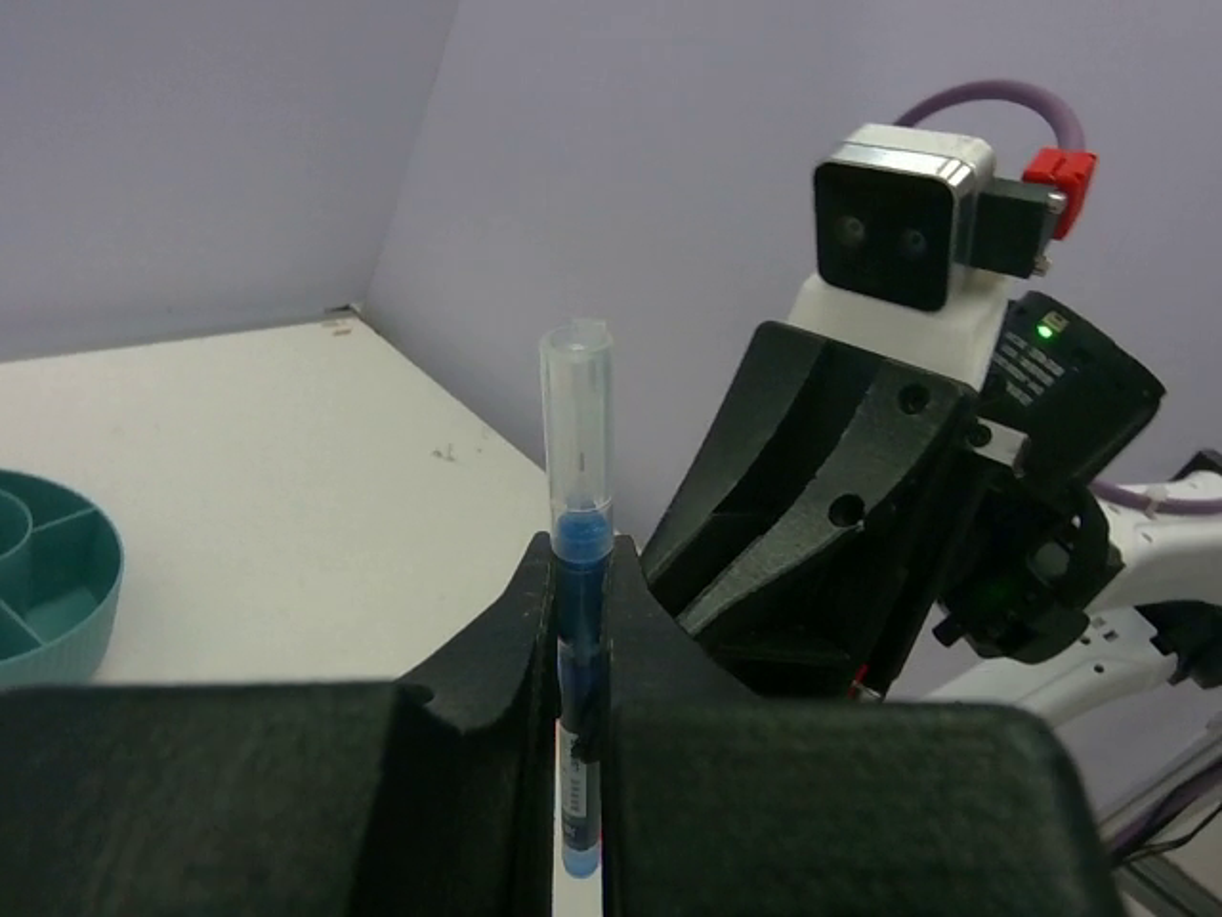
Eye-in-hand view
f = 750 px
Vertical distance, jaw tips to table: 37.5 cm
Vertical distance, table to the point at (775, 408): 40.3 cm
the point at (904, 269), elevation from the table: 44.5 cm
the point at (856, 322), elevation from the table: 42.6 cm
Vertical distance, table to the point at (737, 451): 39.1 cm
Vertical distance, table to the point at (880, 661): 36.1 cm
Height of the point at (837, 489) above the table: 40.1 cm
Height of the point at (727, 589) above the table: 37.7 cm
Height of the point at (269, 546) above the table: 0.0 cm
